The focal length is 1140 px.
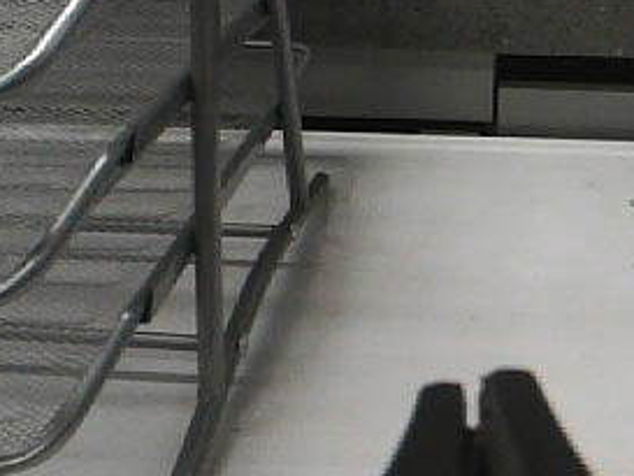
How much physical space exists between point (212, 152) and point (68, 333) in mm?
124

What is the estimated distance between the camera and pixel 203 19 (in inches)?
16.18

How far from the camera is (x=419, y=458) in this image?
0.314 feet

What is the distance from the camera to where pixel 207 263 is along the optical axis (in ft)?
1.428

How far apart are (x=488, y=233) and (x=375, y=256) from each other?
0.206ft

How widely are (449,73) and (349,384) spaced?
0.275m

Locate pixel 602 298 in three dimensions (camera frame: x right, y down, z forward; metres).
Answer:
(0.132, 0.029, 0.524)

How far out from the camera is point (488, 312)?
1.706 ft

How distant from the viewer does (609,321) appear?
19.97 inches

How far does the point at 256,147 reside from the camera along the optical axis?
1.722 ft

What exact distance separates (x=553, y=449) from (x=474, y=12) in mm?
591

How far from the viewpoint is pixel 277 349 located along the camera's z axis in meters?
0.503

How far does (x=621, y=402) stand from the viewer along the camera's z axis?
0.452 meters

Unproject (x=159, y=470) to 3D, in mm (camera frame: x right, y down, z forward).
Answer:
(-56, 84, 436)

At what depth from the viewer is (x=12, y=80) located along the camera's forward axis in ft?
1.090

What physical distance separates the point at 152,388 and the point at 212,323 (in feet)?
0.186

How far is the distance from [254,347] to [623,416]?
0.160m

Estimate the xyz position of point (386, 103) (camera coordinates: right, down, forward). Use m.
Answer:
(0.043, -0.084, 0.709)
